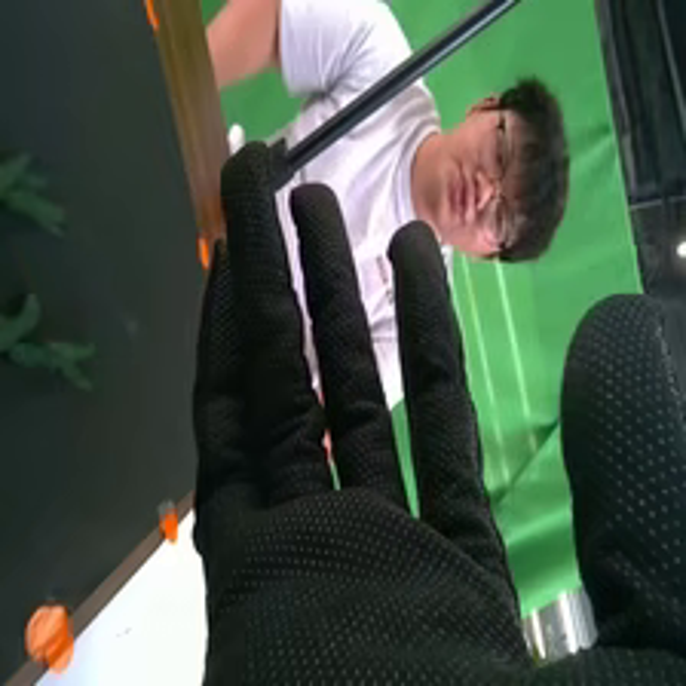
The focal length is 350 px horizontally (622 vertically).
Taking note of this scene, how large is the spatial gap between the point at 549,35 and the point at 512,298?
0.595m

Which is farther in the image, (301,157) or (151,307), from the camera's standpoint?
(301,157)

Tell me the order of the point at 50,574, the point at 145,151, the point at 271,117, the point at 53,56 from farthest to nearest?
the point at 271,117 → the point at 145,151 → the point at 53,56 → the point at 50,574

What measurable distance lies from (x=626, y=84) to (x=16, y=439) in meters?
3.217

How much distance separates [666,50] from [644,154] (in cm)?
37.4

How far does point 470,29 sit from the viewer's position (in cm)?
46.0

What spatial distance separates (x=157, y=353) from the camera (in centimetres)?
27.1

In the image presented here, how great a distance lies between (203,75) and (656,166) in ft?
9.802

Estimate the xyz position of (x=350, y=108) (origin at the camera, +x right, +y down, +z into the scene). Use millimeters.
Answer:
(6, -178, 472)

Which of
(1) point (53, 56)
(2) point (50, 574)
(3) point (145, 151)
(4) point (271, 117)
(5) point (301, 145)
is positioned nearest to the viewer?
(2) point (50, 574)

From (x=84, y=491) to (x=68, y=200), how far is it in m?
0.107

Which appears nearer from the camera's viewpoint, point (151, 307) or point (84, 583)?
point (84, 583)

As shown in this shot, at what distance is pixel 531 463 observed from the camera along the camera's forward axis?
140.7 cm

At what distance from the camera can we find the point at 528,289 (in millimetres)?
1381

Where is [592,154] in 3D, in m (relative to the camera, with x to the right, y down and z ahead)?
(0.967, -0.411, 1.346)

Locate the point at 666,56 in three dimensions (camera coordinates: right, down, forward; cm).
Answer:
(200.8, -100.4, 216.3)

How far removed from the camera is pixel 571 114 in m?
1.348

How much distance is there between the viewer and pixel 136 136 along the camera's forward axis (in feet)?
0.980

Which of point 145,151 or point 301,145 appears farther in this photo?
point 301,145

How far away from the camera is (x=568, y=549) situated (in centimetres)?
141.1

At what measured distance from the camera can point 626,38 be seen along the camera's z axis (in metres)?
2.318

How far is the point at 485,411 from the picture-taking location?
1.396 meters

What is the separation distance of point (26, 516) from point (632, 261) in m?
1.798
